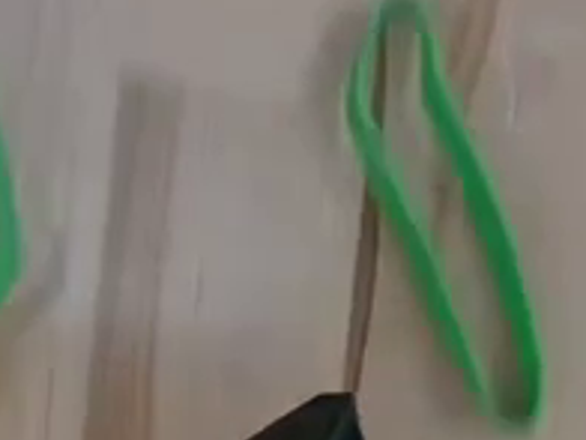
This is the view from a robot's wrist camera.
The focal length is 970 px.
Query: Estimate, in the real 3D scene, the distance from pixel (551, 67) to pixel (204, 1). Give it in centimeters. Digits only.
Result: 6.3
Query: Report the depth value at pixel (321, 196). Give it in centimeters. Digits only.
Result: 17.8
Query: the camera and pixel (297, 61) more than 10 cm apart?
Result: Yes
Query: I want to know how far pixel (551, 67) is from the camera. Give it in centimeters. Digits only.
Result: 17.7
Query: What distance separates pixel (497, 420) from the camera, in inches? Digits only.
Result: 6.9
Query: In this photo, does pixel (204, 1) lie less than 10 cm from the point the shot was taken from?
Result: No
